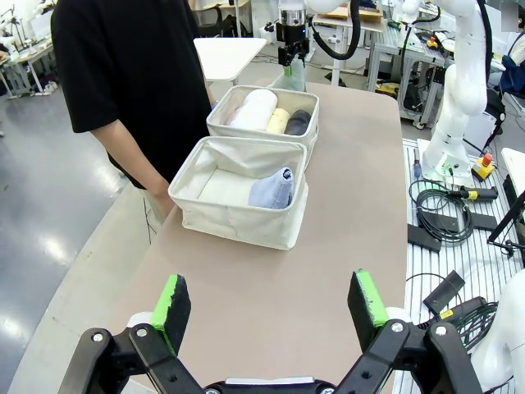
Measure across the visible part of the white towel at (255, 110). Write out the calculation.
Physical span ≈ 9.1 cm
Endpoints: (242, 105), (271, 117)
Span in the image = √((271 - 242)² + (117 - 105)²) = 31 px
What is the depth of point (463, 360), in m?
0.074
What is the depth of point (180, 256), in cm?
66.3
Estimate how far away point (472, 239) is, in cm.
80.1
